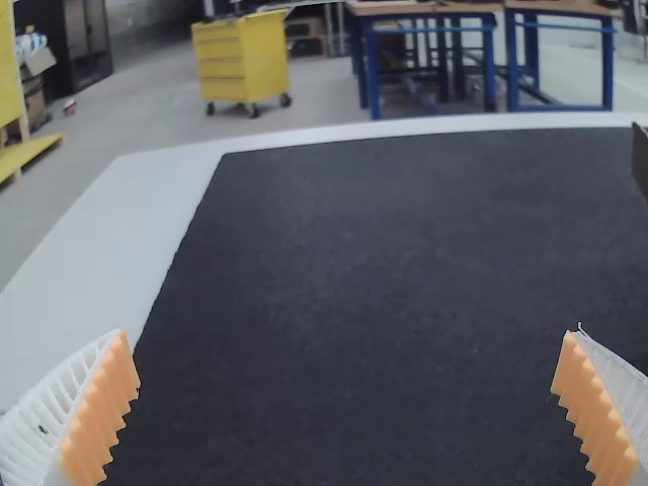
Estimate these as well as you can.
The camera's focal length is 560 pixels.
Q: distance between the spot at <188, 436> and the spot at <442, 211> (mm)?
Looks like 415 millimeters.

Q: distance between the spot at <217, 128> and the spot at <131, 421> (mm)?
Looks like 4210 millimeters.

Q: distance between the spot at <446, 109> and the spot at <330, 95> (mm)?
Looks like 1418 millimeters.

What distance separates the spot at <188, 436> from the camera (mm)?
Approximately 361 millimeters.

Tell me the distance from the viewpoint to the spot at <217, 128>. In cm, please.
Somewhere near 432.5 centimeters.

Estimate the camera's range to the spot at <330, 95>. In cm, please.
About 493.2 centimeters.

